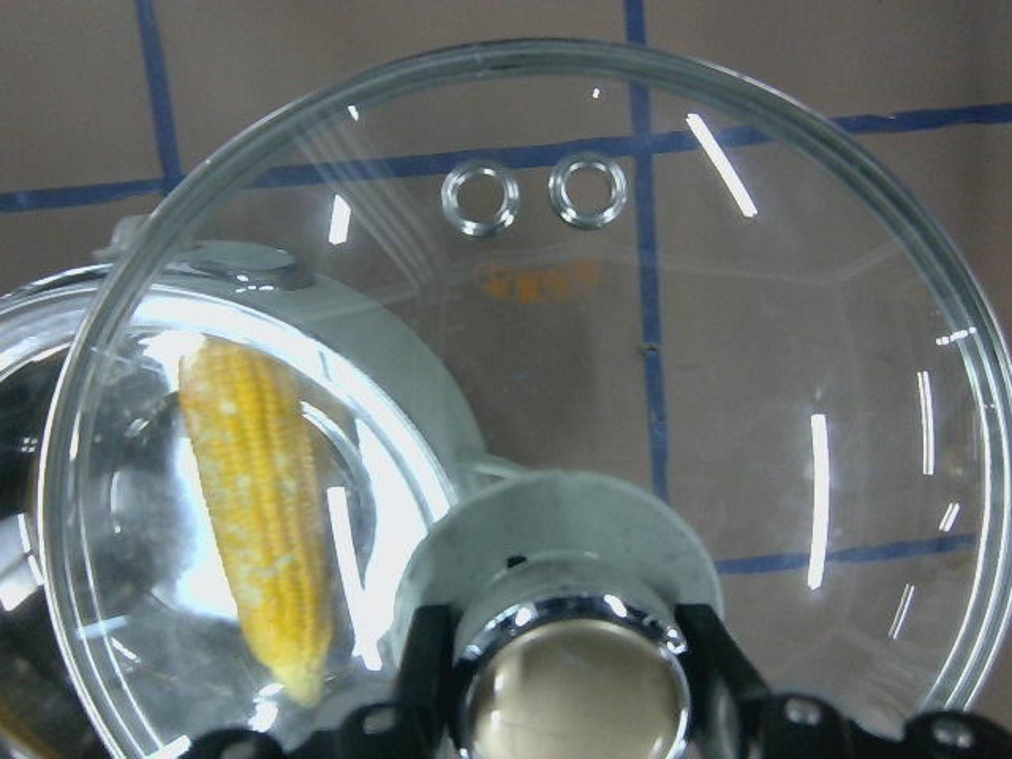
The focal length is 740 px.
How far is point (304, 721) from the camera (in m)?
0.343
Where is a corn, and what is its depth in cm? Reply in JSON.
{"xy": [244, 419], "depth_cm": 30.5}
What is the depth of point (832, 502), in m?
0.416
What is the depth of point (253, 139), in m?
0.168
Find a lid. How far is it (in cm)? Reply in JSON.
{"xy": [675, 293], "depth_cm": 39.2}
